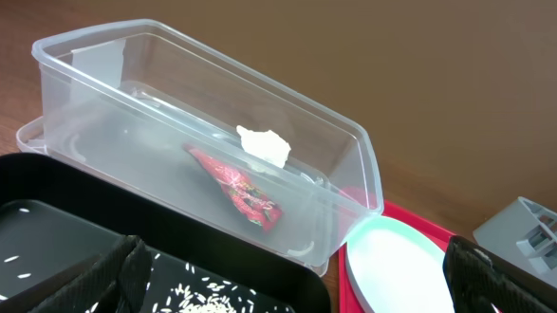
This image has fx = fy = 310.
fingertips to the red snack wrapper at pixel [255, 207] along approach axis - 15.6 cm
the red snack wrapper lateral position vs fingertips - left by 3.8 cm
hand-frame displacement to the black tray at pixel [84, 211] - left by 17.1 cm, then down by 8.5 cm, then forward by 12.4 cm
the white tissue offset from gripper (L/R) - left by 4.1 cm
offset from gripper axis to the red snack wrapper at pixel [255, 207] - left by 3.8 cm, then down by 10.4 cm
